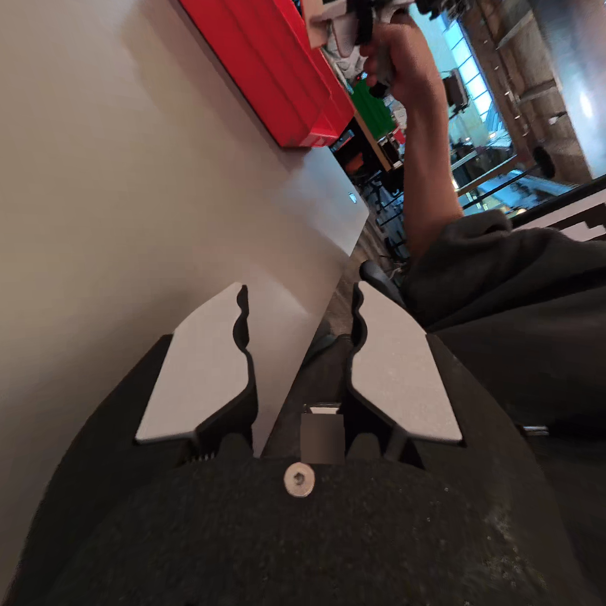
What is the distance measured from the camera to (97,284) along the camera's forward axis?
0.429ft

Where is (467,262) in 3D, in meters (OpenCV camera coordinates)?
(0.237, -0.058, 0.366)

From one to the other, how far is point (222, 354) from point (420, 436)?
60 mm

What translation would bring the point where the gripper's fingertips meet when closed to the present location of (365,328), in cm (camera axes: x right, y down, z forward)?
(2.4, 1.9, -4.9)

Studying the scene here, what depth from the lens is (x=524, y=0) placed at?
3.854m

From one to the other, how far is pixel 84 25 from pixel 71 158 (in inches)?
5.78

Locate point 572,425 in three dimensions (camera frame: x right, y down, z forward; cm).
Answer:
(22.0, 10.0, 20.8)

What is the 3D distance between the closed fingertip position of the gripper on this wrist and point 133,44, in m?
0.290

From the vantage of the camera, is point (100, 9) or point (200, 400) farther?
point (100, 9)

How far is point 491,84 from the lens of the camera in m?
4.958

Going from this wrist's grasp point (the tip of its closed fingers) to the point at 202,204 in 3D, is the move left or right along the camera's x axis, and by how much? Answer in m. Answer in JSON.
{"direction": "left", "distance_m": 0.084}

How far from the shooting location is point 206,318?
0.323ft

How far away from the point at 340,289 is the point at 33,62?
190.4cm

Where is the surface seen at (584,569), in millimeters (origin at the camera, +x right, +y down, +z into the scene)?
(169, 161, 153)

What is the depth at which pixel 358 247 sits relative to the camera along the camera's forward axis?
2.821m

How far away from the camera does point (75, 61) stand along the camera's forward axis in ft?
0.585

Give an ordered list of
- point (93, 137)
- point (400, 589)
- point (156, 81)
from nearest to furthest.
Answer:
point (400, 589) → point (93, 137) → point (156, 81)

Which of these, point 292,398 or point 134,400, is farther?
point 292,398

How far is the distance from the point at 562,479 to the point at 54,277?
345 millimetres

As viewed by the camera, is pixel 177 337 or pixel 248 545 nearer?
pixel 248 545

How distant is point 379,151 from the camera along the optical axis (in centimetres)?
152.0

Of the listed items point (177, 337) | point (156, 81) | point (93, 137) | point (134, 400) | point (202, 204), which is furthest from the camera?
point (156, 81)

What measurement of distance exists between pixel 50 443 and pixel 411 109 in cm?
51.4

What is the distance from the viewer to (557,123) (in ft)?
15.149

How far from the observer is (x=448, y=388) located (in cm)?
7.1

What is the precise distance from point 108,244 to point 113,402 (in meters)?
0.113

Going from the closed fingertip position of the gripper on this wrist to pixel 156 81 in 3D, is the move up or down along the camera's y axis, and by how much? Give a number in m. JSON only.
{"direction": "up", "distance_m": 0.196}
